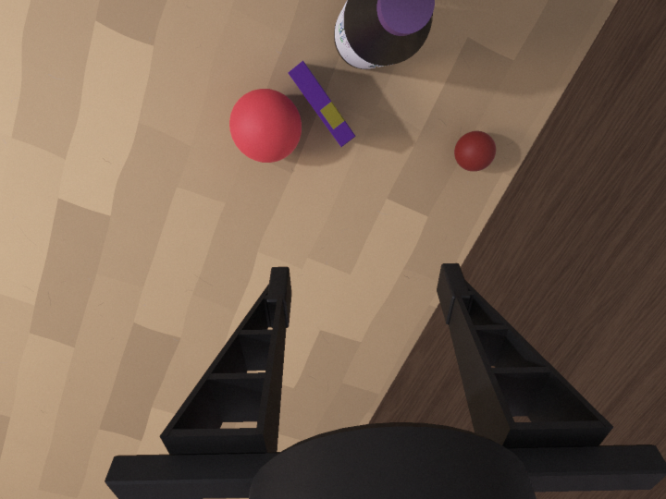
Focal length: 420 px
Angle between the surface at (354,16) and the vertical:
25°
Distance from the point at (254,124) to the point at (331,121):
6.6 cm
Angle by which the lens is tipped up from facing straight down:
22°
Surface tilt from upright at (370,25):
25°
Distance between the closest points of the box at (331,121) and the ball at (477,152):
10.6 cm
